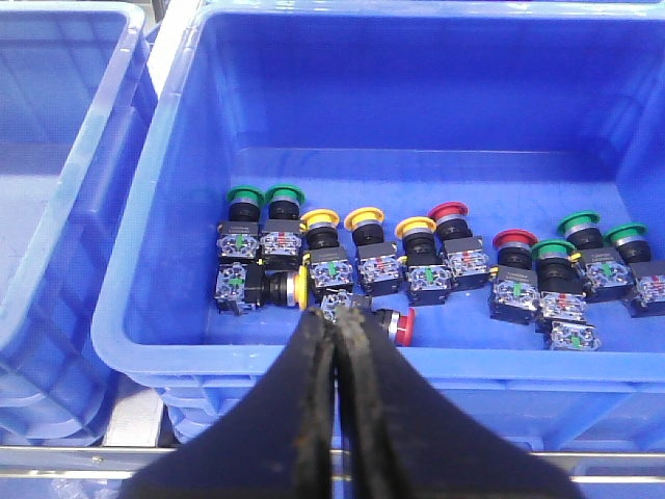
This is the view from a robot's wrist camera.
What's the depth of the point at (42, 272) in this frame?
28.0 centimetres
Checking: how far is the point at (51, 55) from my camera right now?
46.6 centimetres
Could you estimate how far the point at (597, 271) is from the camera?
43.3 centimetres
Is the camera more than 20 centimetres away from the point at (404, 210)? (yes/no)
yes
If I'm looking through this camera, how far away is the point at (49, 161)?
53.7 centimetres
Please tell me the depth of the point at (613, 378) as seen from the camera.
24.7 centimetres
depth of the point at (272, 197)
48.3 centimetres
